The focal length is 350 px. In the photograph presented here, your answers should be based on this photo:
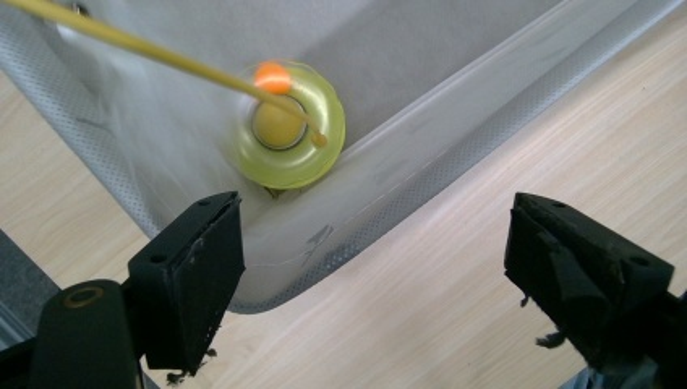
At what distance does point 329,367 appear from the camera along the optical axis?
12.83 inches

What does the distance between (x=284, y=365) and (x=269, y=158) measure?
191mm

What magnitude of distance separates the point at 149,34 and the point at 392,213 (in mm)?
257

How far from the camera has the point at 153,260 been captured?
0.066m

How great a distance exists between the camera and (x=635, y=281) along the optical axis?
6.3 cm

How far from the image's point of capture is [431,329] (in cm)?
33.2

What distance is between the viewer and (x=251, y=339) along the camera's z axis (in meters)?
0.313

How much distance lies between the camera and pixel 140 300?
0.214ft

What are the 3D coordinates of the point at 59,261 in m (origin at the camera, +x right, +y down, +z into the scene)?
(-0.232, 0.055, 0.285)

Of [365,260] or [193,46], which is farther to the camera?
[365,260]

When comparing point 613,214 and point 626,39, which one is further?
point 613,214

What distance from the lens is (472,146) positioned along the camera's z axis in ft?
0.348

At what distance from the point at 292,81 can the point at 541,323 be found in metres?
0.325

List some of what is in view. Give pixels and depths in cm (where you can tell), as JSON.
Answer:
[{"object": "thin yellow stick", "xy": [146, 51]}, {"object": "little yellow-green cup", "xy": [290, 125], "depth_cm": 26.7}]

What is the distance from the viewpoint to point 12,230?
27.7 centimetres

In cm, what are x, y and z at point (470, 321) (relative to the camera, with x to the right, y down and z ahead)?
(12.1, 12.1, 33.5)

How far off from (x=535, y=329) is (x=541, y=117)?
0.672ft

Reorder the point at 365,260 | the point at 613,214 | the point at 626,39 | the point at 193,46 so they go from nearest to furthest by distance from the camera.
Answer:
the point at 626,39 → the point at 193,46 → the point at 365,260 → the point at 613,214
